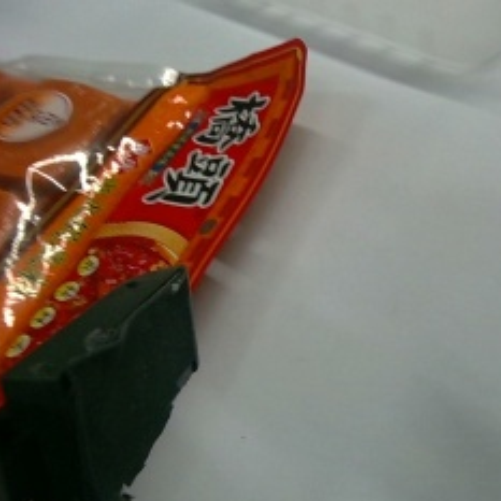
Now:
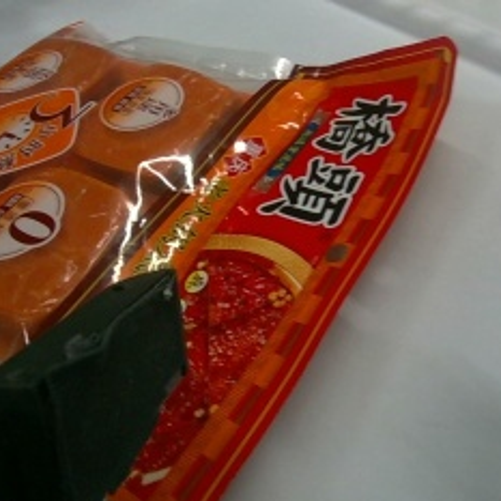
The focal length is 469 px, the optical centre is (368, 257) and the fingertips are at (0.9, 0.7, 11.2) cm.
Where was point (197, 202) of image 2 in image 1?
[88, 199]
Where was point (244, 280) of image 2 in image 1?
[129, 259]
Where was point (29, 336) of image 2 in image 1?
out of view
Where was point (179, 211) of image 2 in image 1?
[71, 208]
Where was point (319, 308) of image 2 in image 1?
[190, 271]
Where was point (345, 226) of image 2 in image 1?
[216, 205]
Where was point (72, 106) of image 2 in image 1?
out of view
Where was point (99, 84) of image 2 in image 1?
out of view
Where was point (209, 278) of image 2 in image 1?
[100, 261]
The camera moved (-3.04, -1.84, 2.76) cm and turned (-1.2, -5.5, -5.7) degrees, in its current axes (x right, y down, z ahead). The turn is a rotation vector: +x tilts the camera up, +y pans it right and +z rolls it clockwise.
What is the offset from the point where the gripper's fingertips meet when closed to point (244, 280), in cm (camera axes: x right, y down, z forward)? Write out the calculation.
Same point in image 1: (129, 259)
Lens distortion: small
Without the rotation = (129, 259) rotated by (1.2, 5.5, 5.7) degrees = (184, 229)
Parallax in x = 184 - 244 = -60 px
Pixels from centre = 184 - 368 = -184 px
Depth = (focal length × move right - pixels from centre × move ahead) / parallax = (469 × (-3.04) - (-184) × 2.76) / (-60) = (-1425.76 - (-507.84)) / (-60) = -917.92 / (-60) = 15.3 cm
Right of the camera = (x - centre x) × depth / focal length = (244 - 368) × 15.3 / 469 = -4.0 cm
Down from the camera = (y - centre y) × depth / focal length = (280 - 257) × 15.3 / 469 = 0.8 cm
From the fingertips = (right, down, depth) - fingertips = (-4.0, 0.8, 15.3) - (0.9, 0.7, 11.2) = (-4.9, 0.1, 4.1) cm
Between the fingers? no
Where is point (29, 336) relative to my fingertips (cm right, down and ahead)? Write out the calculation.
Same point in image 1: out of view, so can't triangulate
Depth by eye ≈ 14.6 cm
Right of the camera ≈ -10.7 cm
Down from the camera ≈ 2.5 cm
From the fingertips = (right, down, depth) - fingertips = (-10.7, 2.5, 14.6) - (0.9, 0.7, 11.2) = (-11.6, 1.8, 3.4) cm
Between the fingers? no
